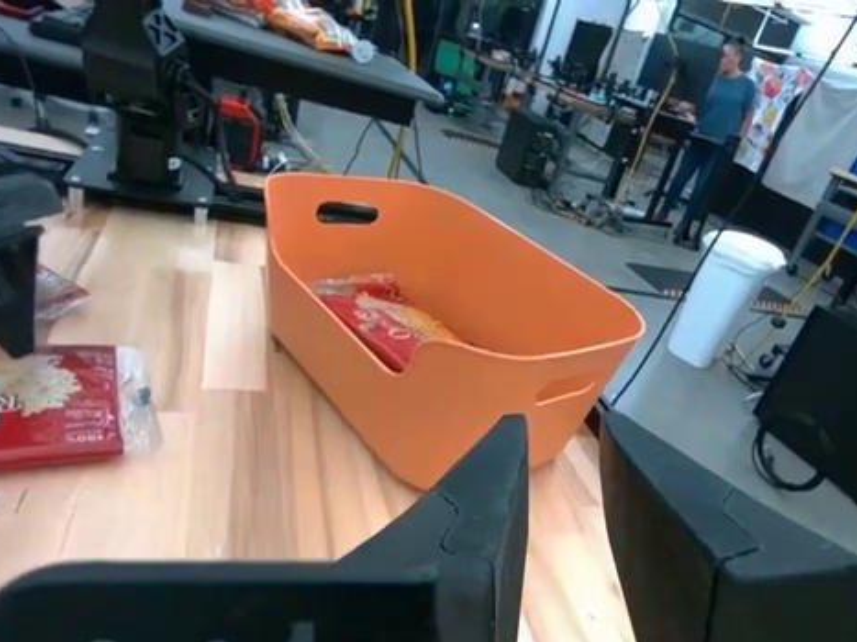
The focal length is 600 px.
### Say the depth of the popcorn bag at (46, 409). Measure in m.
0.331 m

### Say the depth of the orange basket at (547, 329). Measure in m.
0.480 m

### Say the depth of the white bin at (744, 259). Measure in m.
2.555 m

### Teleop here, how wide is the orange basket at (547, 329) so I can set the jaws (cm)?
27.9 cm

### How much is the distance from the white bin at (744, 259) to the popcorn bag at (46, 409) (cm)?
258.2 cm

